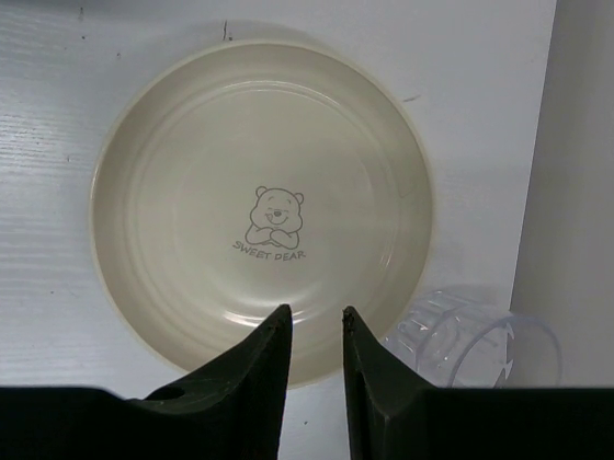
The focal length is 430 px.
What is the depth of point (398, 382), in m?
0.083
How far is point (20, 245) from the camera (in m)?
0.219
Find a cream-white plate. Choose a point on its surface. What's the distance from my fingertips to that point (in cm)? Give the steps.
Where the fingertips would meet: at (316, 315), depth ≈ 14.9 cm
Cream-white plate: at (261, 177), depth ≈ 25.5 cm
Ahead = object depth − fingertip depth = 25.5 − 14.9 = 10.6 cm
Right of the fingertips ≈ -3.7 cm
Down from the fingertips ≈ -6.7 cm
Straight-line distance = √(ahead² + right² + down²) = √(10.6² + (-3.7)² + (-6.7)²) = 13.1 cm
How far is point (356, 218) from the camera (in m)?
0.282
